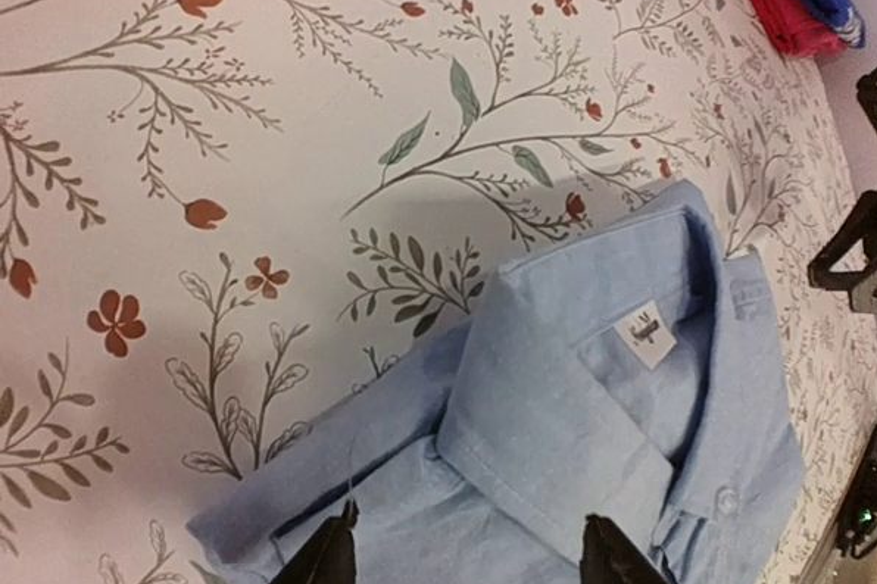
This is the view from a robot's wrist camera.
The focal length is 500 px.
Distance from the end of the fingers to the floral table cover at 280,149, please. No need to be exact.
Answer:
The gap between the jaw tips and the floral table cover is about 0.12 m.
Within 0.037 m, is the end effector aimed at the cloth at 524,424?
Answer:
yes
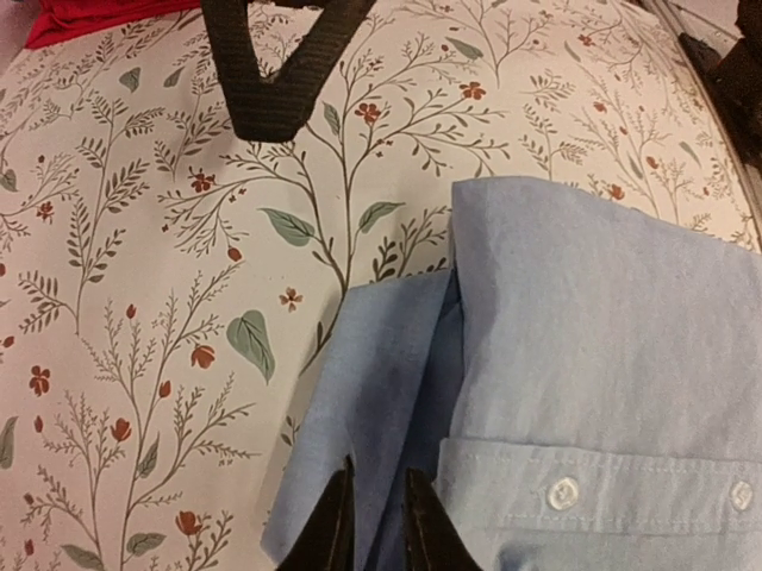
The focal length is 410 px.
Distance from the end of the fingers to the cloth at 604,425, please. No need to be exact.
Answer:
The gap between the jaw tips and the cloth at 604,425 is about 0.09 m.
Within 0.05 m, is the end effector aimed at the floral table cover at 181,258?
Answer:
no
